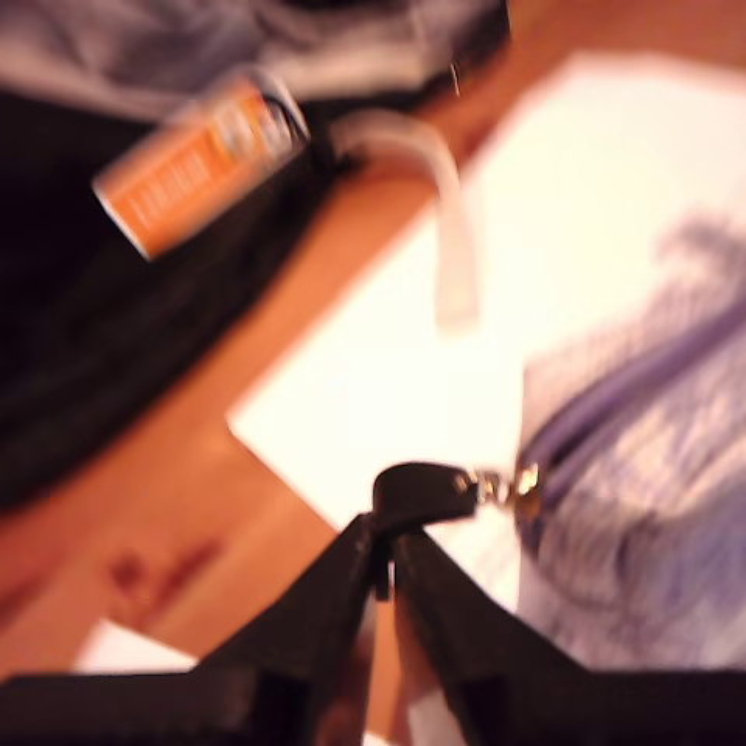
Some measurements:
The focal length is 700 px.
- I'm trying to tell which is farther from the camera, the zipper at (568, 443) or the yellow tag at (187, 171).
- Looks like the yellow tag.
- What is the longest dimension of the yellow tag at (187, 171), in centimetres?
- My estimate is 10.5 centimetres.
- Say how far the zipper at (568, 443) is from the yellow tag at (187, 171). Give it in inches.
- ~9.1 inches
